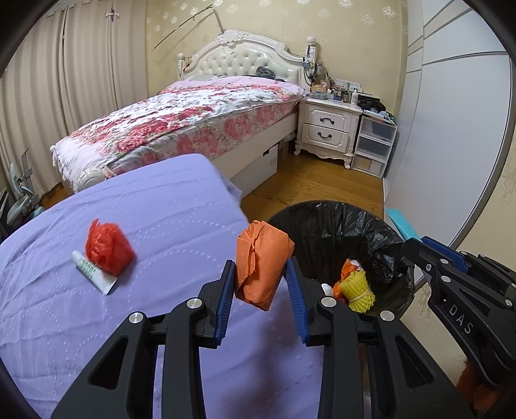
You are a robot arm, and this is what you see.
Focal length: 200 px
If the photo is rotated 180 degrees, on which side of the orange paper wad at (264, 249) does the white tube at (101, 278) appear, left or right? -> Right
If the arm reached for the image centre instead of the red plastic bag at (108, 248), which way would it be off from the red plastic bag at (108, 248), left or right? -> Right
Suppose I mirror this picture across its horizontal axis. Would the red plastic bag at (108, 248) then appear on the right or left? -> Left
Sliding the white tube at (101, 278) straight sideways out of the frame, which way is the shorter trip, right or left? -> Left
